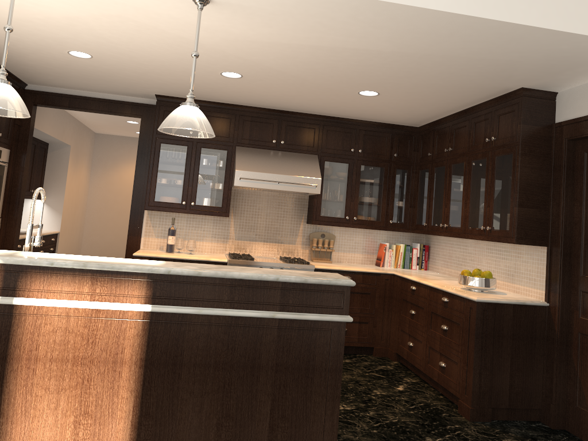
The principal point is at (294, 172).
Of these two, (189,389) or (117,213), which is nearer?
(189,389)

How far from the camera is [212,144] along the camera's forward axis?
5575mm

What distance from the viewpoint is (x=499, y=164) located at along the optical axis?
4315 millimetres

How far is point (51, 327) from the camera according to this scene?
7.85 feet

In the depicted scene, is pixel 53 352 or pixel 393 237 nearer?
pixel 53 352

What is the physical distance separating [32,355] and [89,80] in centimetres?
339

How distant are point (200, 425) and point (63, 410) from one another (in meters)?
0.65

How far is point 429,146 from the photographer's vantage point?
5710 mm

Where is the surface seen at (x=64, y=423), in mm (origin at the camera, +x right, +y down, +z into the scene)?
(-1074, 1174, 2373)

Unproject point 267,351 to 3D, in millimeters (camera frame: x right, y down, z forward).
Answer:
(-132, 904, 2567)

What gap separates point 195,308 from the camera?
250 centimetres

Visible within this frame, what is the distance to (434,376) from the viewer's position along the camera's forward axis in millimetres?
4418

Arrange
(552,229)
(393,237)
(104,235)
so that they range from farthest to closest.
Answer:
(104,235) > (393,237) > (552,229)

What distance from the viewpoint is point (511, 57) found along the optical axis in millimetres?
3409

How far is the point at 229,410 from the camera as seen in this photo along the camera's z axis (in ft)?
8.24

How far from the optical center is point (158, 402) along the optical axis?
8.05 feet

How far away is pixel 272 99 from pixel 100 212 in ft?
16.8

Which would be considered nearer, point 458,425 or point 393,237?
point 458,425

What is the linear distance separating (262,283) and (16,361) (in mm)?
1192

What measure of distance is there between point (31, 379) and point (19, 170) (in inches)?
146

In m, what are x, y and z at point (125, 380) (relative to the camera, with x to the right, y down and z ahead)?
(-0.81, 1.00, 2.44)

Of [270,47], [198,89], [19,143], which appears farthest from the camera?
[19,143]

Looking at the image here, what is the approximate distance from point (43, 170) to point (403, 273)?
5.25 m
